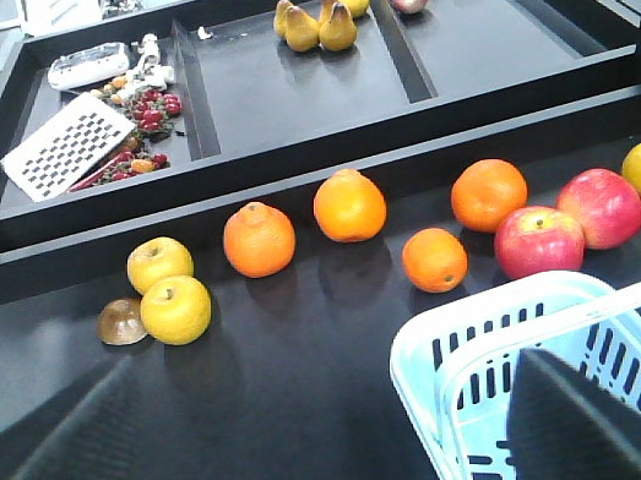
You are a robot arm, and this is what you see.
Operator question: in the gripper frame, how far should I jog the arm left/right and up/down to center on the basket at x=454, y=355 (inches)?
Right by 3.2 in, then down by 5.0 in

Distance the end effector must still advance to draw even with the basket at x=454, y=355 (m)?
0.215 m

